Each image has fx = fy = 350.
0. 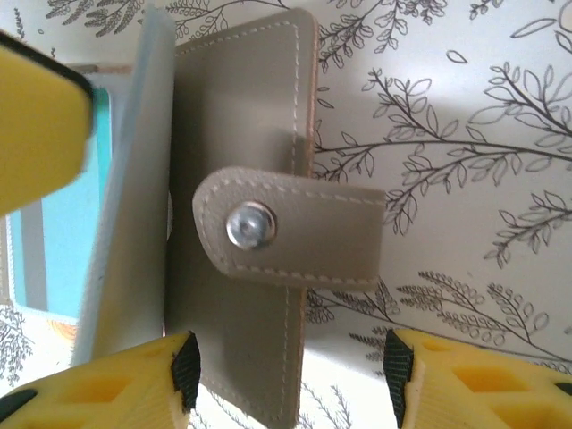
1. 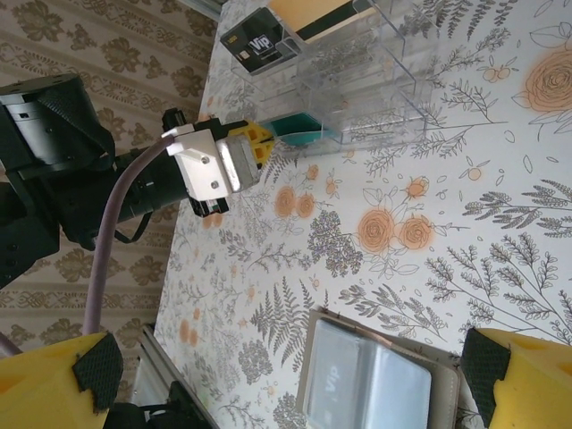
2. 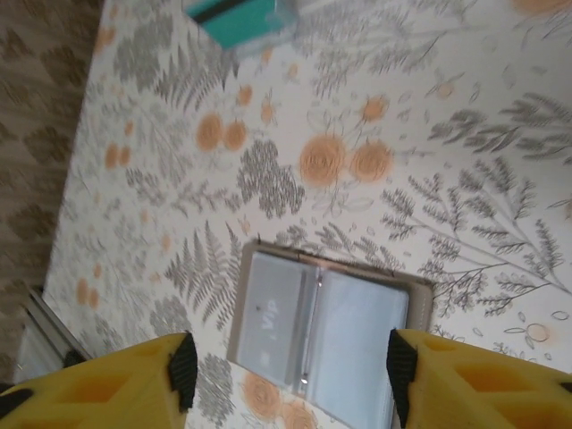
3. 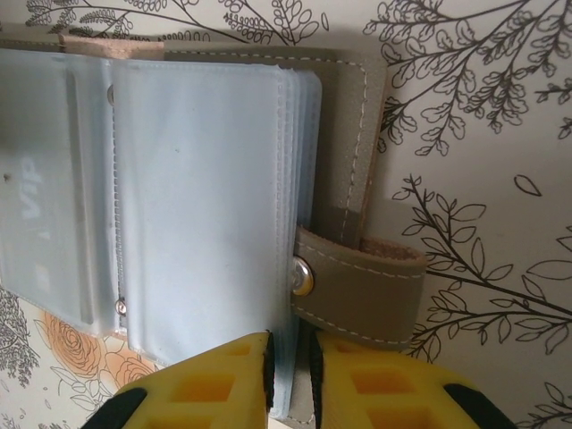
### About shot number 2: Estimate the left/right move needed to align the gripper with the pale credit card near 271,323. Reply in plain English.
Just about 0.5 inches to the left.

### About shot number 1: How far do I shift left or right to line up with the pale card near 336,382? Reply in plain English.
1.7 inches to the right.

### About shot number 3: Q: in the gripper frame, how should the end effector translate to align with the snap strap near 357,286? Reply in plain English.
Slide 0.5 inches to the right and 1.1 inches up.

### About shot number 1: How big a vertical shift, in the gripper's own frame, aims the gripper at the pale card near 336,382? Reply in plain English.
7.9 inches down in the tool frame.

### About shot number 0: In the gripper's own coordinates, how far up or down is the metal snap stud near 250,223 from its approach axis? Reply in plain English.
Looks like 1.6 inches up.

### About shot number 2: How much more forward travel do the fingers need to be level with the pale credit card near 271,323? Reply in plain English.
Something like 5.6 inches.

